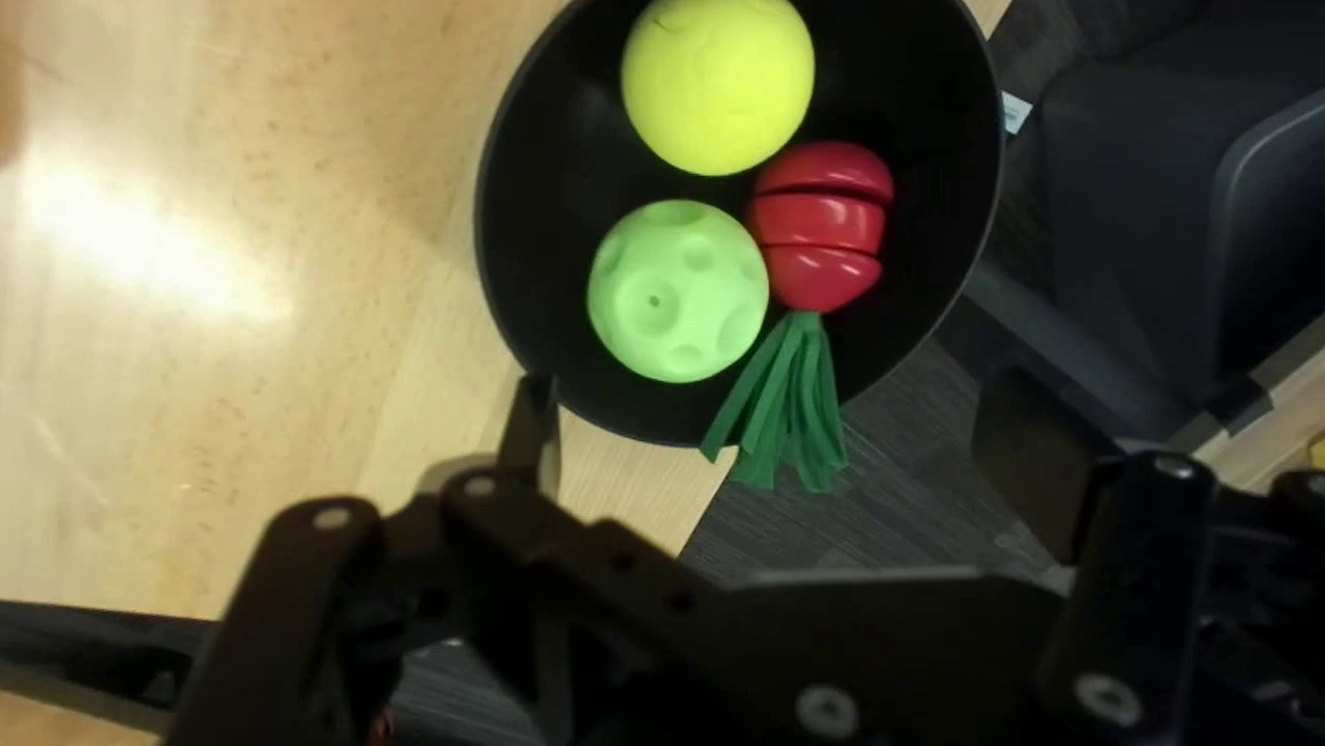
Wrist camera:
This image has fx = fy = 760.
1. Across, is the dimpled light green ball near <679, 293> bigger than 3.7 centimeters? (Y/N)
Y
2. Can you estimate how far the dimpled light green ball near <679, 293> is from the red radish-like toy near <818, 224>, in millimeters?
56 millimeters
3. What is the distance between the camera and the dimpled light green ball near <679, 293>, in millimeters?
242 millimeters
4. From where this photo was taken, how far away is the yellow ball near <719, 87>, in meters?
0.217 meters
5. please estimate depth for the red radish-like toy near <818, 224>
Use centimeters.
25.8 centimeters
